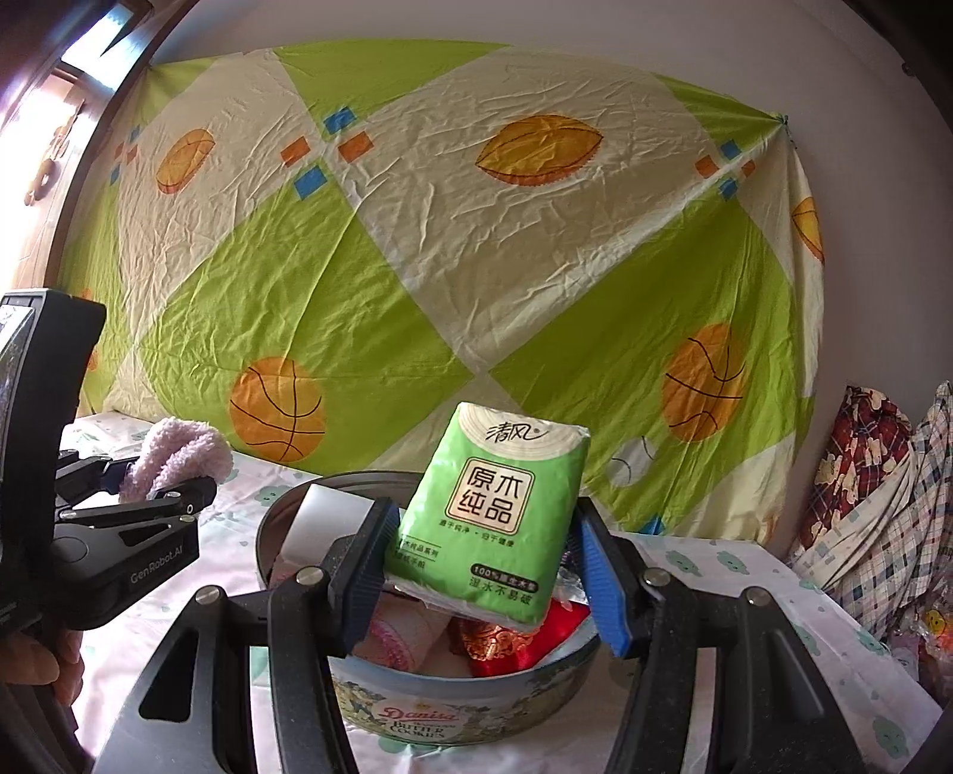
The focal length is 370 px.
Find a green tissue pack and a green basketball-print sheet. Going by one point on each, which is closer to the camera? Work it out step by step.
Green tissue pack: pixel (477, 546), depth ≈ 9.5 cm
Green basketball-print sheet: pixel (326, 246), depth ≈ 37.4 cm
Depths: 9.5 < 37.4
Answer: green tissue pack
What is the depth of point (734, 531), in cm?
44.6
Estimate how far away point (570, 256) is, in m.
0.387
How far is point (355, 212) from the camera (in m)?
0.367
